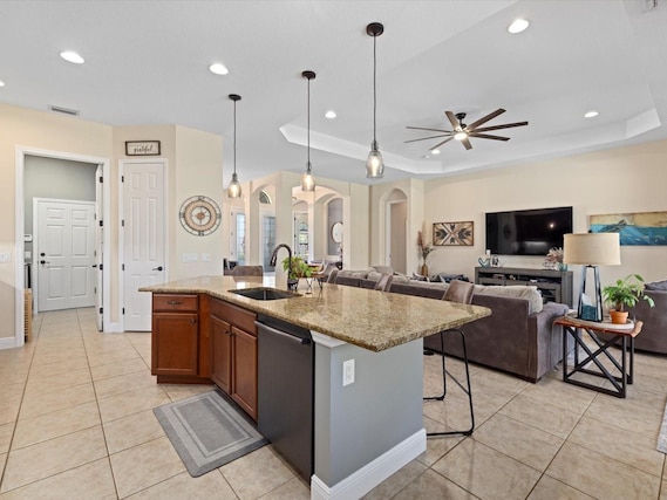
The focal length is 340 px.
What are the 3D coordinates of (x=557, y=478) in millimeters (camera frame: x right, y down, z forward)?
(1213, 1235, 1790)

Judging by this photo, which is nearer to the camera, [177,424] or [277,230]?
[177,424]

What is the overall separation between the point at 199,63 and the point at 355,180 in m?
5.37

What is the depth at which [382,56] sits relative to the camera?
2815 millimetres

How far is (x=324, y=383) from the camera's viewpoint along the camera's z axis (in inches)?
63.2

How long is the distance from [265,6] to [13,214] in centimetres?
390

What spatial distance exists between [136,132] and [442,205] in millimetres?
6009

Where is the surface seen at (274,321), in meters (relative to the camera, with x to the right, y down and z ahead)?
(-0.34, 0.42, 2.02)

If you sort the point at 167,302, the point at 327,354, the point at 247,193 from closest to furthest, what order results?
the point at 327,354, the point at 167,302, the point at 247,193

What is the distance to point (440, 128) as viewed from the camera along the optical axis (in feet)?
17.3

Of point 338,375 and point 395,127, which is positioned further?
point 395,127

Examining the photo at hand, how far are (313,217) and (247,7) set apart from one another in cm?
768

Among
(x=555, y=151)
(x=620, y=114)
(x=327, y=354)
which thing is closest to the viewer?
(x=327, y=354)

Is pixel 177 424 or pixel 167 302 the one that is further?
pixel 167 302

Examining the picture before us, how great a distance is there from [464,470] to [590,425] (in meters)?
1.13

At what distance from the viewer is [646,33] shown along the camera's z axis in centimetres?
242

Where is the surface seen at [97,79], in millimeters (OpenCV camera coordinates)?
(-2266, -1652, 3387)

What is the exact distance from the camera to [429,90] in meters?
3.99

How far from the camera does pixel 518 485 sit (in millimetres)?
1742

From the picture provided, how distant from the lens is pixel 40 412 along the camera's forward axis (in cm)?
256

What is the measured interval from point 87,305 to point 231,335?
5.68m

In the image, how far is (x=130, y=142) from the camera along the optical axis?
4.68 meters

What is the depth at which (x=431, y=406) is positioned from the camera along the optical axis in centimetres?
257
